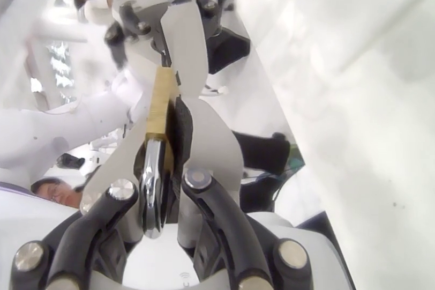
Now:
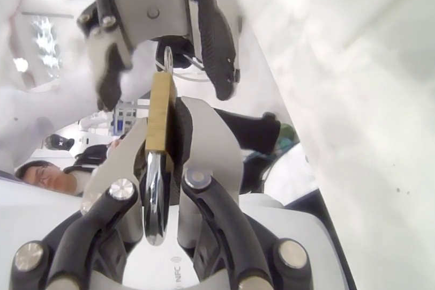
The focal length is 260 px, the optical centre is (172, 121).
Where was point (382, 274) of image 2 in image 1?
[384, 287]
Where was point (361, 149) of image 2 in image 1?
[360, 166]
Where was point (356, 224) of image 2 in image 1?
[358, 238]
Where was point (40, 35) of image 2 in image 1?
[55, 57]
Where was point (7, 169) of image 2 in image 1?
[24, 184]
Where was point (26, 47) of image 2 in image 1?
[41, 70]
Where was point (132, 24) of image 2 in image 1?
moved
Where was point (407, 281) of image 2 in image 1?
out of view
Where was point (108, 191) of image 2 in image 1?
on the gripper
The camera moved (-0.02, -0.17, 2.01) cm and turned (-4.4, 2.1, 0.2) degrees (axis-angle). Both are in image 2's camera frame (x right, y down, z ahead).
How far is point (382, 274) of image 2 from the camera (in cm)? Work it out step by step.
In image 1: (384, 287)
Lens distortion: too large to triangulate
Estimated depth: about 18.5 cm
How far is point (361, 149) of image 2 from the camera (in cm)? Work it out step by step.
In image 1: (360, 166)
Lens distortion: too large to triangulate
Estimated depth: about 20.9 cm
